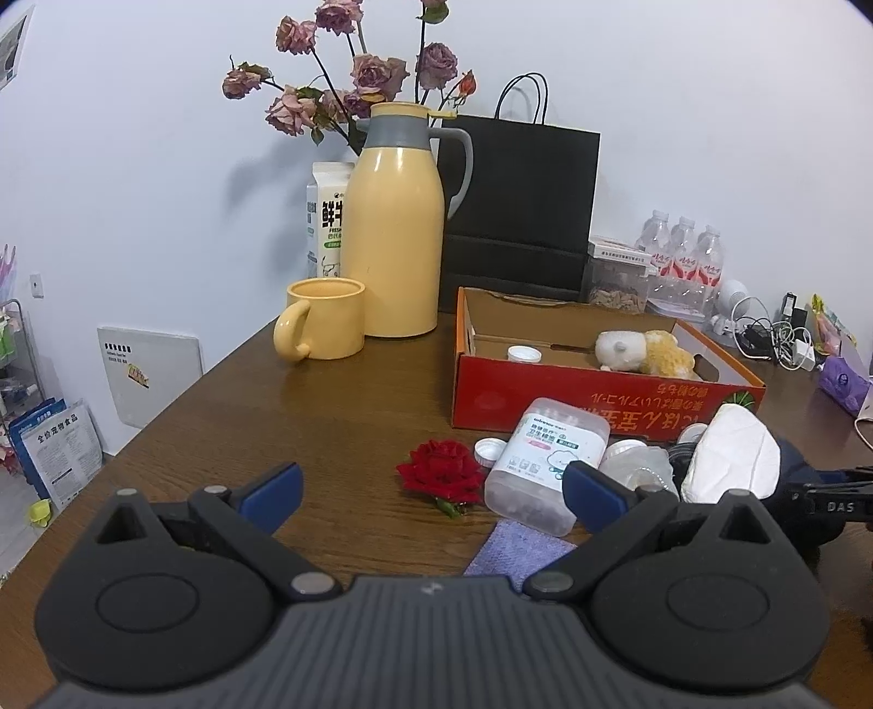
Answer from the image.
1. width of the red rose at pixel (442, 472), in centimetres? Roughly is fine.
Maybe 5 cm.
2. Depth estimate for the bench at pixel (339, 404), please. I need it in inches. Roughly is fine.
Around 15 in.
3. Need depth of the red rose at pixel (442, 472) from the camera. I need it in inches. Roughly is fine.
Around 10 in.
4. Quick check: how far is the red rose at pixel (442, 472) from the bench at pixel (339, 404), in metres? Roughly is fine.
About 0.16 m apart.
